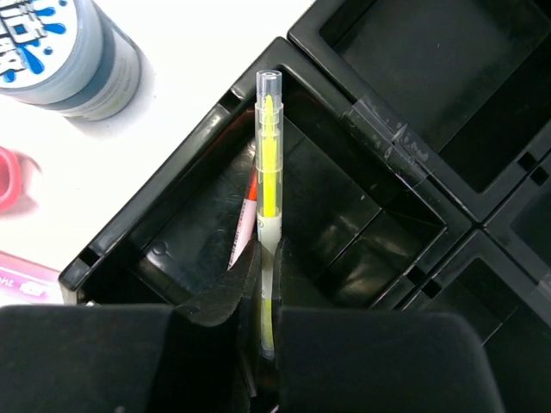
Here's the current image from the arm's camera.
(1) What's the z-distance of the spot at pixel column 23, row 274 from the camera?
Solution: Around 20.6 centimetres
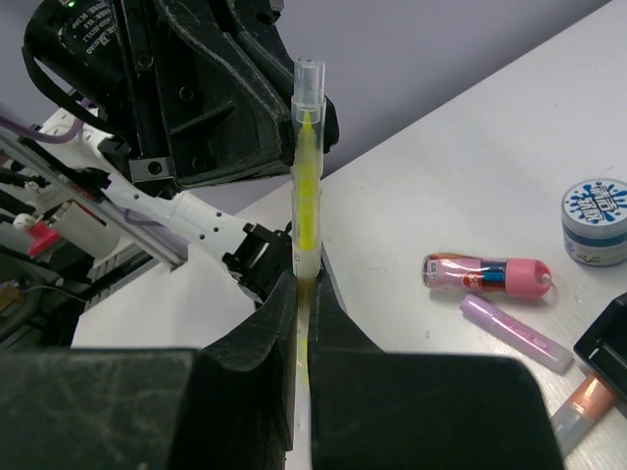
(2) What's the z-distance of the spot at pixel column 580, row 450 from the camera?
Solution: Around 32.3 centimetres
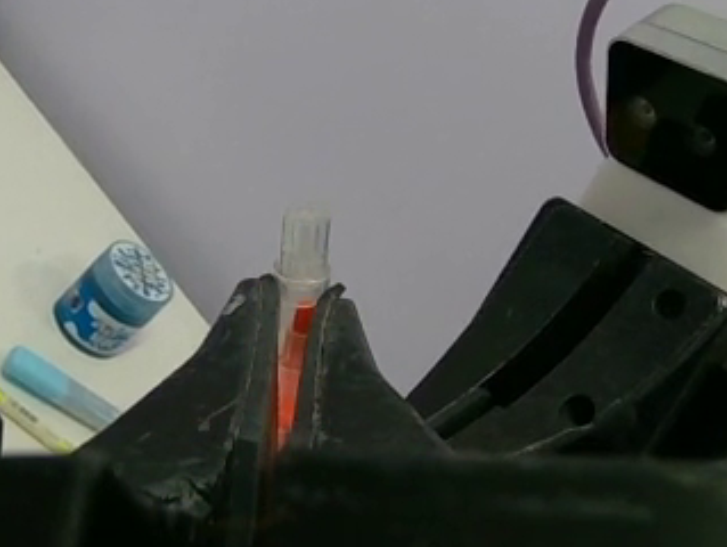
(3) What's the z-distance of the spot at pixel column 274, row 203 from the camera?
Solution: Around 86.6 centimetres
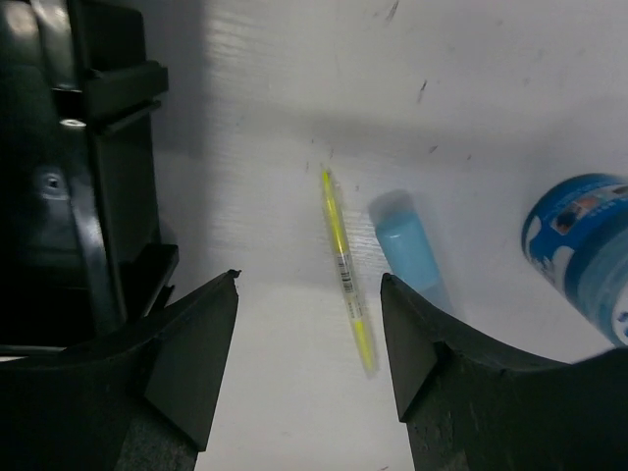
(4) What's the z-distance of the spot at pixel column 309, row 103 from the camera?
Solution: Around 18.6 centimetres
